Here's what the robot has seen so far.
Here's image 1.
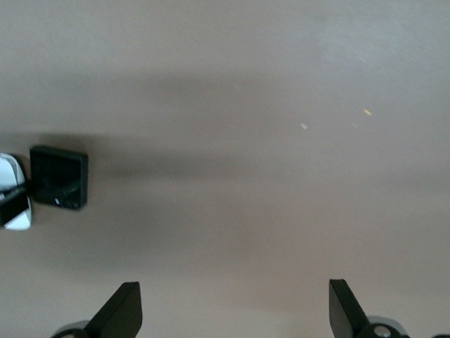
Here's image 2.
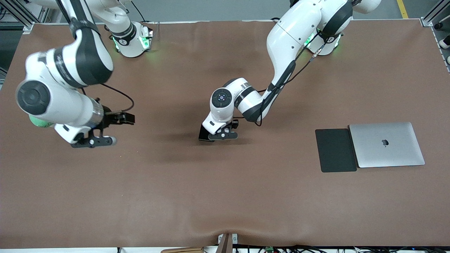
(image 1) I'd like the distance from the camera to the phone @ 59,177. 433mm
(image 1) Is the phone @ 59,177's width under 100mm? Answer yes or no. yes
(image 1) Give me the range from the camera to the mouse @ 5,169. 426mm
